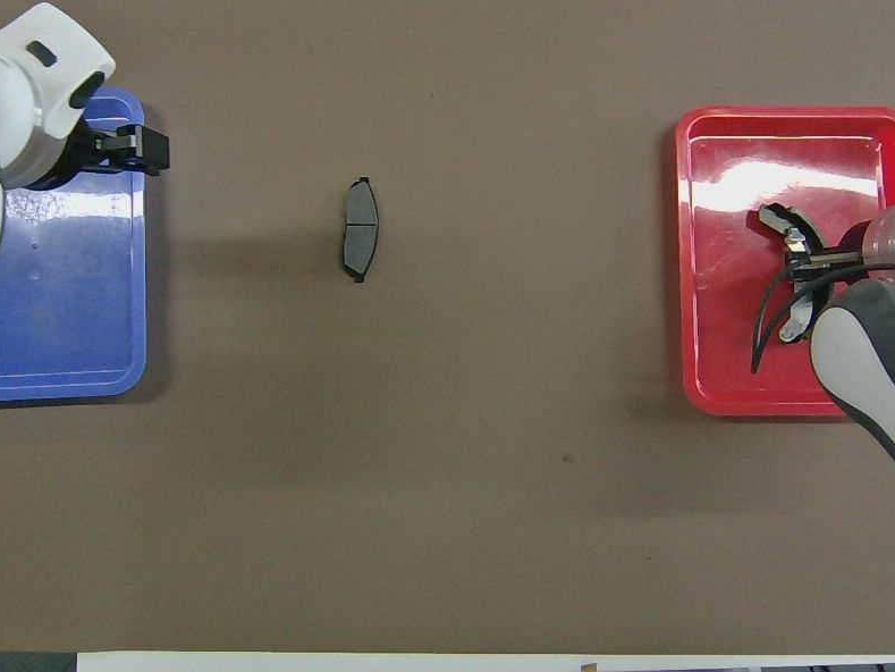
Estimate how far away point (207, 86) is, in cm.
88.5
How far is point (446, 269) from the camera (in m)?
0.856
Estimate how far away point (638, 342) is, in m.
0.849
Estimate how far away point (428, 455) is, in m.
0.836
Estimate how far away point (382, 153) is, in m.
0.877
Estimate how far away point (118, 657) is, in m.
0.813
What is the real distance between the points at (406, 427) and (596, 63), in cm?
46.1
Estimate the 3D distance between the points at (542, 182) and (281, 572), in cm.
50.6
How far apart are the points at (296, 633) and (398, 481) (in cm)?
18.7
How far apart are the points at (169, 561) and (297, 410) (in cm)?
20.5
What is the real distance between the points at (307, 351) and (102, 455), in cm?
24.5
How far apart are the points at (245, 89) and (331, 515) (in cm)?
48.2
